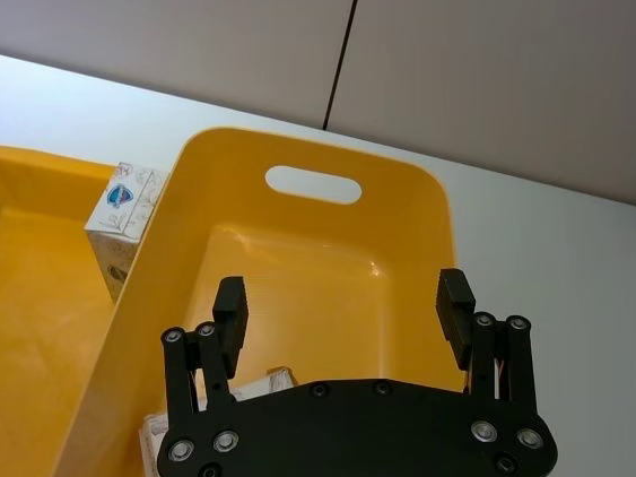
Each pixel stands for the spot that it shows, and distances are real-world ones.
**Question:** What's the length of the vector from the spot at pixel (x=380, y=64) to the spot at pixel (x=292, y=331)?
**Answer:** about 26.7 cm

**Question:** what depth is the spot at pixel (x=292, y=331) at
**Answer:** about 37.3 cm

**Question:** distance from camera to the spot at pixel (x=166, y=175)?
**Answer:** about 30.9 cm

